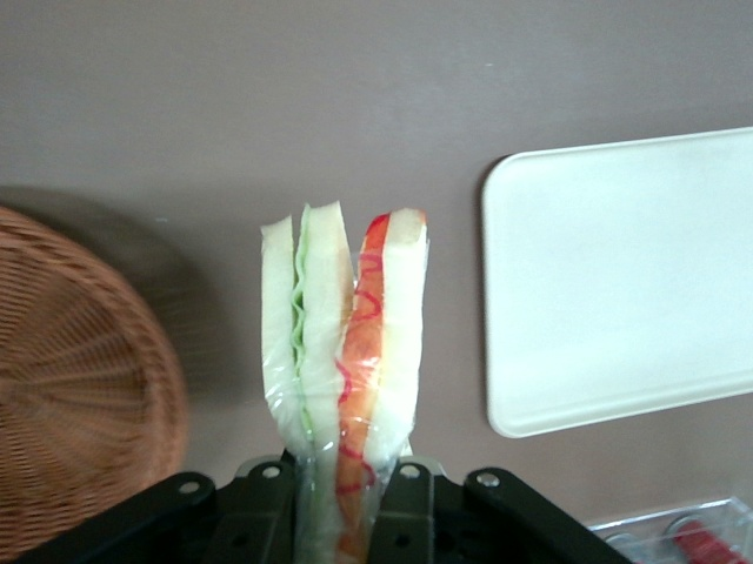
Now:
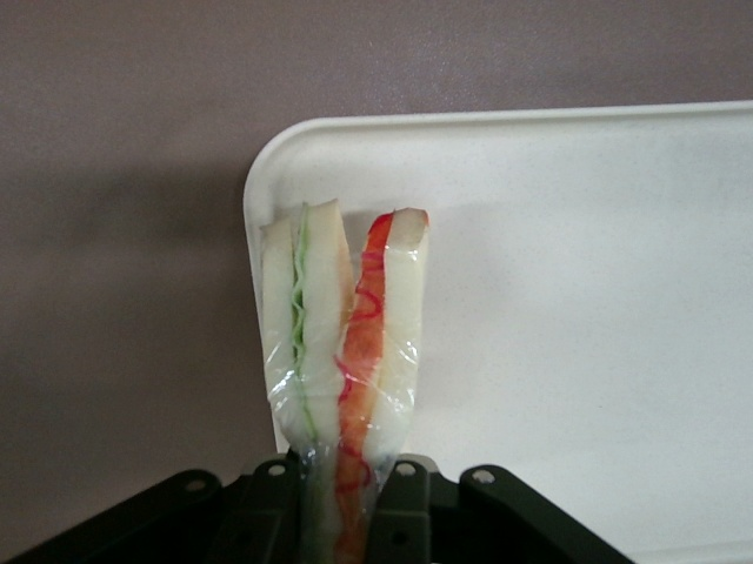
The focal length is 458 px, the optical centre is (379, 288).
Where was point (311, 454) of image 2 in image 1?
moved
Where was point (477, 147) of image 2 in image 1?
[587, 157]
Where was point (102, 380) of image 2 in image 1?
hidden
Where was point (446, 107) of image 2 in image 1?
[573, 139]
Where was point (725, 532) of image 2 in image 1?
[714, 367]
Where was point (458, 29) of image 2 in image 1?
[579, 101]
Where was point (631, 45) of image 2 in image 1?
[659, 103]
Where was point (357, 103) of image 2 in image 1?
[531, 140]
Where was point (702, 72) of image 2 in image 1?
[693, 114]
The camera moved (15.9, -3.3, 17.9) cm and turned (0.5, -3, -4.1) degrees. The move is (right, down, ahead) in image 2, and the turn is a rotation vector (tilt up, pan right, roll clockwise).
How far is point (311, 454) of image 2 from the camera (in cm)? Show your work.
Same point in image 1: it moved, so can't triangulate
Estimated depth ≈ 11.9 cm
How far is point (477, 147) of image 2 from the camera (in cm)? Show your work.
Same point in image 1: (587, 157)
Lens distortion: small
With the camera's turn undone = (587, 157) rotated by (-0.5, 3, 4.1) degrees = (625, 174)
Disparity in x = 625 - 477 = 148 px
Pixels from centre = 625 - 379 = 246 px
Depth = (focal length × move right - pixels from centre × move ahead) / disparity = (458 × 15.9 - 246 × 17.9) / 148 = (7282.2 - 4403.4) / 148 = 2878.8 / 148 = 19.5 cm
